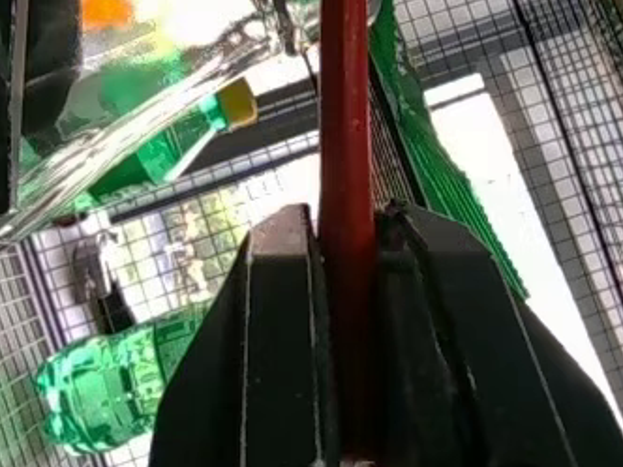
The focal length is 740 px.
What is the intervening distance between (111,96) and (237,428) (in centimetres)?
6.1

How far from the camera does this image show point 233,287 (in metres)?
0.08

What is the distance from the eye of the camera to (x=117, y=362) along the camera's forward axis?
0.39m

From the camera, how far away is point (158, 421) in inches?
2.61

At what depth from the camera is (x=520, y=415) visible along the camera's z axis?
64mm

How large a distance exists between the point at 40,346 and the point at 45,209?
33.2cm

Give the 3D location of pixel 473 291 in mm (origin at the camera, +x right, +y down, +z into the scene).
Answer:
(16, 6, 74)

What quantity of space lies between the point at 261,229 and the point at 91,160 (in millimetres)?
39

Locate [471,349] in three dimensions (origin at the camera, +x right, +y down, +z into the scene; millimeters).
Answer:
(14, 10, 68)

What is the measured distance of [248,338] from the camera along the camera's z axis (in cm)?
6.9

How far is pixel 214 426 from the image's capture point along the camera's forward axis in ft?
0.21

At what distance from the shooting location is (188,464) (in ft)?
0.20

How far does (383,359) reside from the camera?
76mm

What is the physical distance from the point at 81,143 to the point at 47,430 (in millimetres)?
318

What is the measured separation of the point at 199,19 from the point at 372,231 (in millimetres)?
51

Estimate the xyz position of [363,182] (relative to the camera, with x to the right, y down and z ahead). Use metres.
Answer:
(0.006, -0.006, 0.086)

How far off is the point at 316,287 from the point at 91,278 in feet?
1.60

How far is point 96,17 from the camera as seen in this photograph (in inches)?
4.03
